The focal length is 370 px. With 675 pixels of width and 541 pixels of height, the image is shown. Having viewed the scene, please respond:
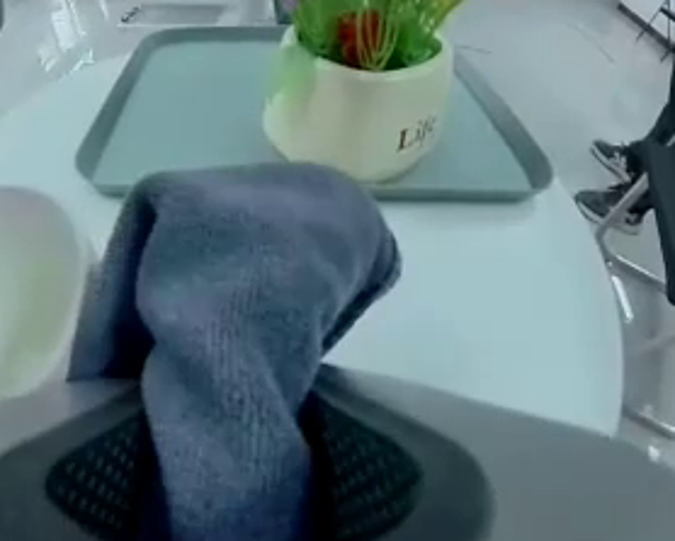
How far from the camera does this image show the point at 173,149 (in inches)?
8.86

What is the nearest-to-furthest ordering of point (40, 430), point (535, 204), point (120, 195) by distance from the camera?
point (40, 430)
point (120, 195)
point (535, 204)

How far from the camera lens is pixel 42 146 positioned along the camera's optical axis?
21.0 centimetres

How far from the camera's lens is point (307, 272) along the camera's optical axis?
0.269ft

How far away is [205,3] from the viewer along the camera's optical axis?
36.89 inches

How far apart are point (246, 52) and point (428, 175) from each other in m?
0.223

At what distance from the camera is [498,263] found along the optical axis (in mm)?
229

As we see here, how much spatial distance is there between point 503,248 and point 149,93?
0.971ft

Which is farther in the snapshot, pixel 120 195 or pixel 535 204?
pixel 535 204

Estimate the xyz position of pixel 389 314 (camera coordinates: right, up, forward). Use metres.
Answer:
(0.027, -0.023, 0.202)

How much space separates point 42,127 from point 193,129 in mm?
138

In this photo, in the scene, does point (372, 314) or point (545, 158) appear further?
point (545, 158)

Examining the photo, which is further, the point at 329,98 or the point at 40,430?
the point at 329,98

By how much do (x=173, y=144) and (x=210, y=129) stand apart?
0.101 ft

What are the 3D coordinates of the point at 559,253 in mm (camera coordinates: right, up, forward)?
(146, 6, 239)

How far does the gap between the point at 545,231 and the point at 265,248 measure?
23.0cm

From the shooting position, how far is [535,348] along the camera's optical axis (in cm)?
20.2

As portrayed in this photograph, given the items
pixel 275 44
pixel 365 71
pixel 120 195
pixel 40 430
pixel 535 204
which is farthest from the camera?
pixel 275 44

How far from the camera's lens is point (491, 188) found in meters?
0.241

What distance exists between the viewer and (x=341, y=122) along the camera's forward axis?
7.63 inches

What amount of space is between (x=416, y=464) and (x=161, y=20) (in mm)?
1435

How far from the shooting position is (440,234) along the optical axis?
0.234 meters

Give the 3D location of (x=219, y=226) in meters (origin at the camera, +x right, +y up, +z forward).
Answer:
(-0.026, 0.009, 0.080)
